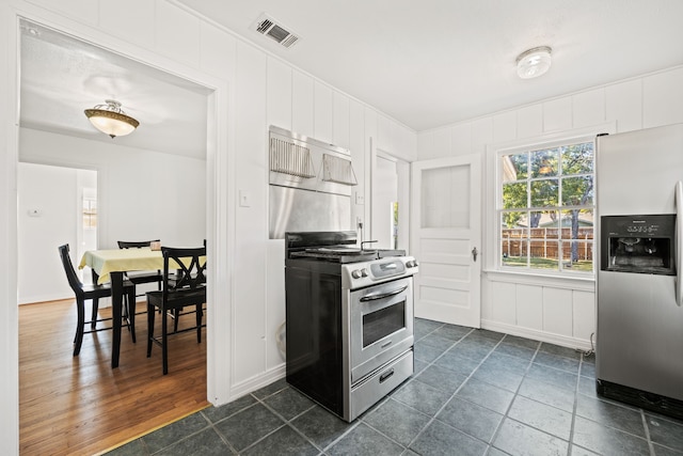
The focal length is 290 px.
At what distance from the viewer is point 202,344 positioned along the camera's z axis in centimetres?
304

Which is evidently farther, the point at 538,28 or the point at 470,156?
the point at 470,156

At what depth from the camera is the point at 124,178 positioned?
4648 millimetres

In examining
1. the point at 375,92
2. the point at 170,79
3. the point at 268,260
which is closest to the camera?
the point at 170,79

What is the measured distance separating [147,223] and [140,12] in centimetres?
410

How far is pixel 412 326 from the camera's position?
2.33 meters

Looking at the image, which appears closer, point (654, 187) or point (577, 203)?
point (654, 187)

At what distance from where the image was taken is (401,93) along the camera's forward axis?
296cm

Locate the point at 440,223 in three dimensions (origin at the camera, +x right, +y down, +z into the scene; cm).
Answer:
(131, -6, 381)

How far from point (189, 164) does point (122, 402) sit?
439cm

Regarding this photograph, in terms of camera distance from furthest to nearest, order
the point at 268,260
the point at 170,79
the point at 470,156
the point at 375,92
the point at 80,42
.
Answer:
1. the point at 470,156
2. the point at 375,92
3. the point at 268,260
4. the point at 170,79
5. the point at 80,42

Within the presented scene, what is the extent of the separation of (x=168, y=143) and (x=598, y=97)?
18.3 feet

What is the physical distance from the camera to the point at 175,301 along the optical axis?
251 cm

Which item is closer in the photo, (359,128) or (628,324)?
(628,324)

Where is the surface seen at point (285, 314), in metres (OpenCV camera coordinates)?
(-0.46, 0.70, 2.33)

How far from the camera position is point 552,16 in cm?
187

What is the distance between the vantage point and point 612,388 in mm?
2020

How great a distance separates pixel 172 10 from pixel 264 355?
2396 mm

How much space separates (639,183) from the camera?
1.95m

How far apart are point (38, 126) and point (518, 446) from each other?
20.0 ft

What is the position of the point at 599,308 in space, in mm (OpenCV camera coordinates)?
(1868, 580, 2076)

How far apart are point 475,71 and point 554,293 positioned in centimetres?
238

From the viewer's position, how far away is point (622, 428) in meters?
1.71
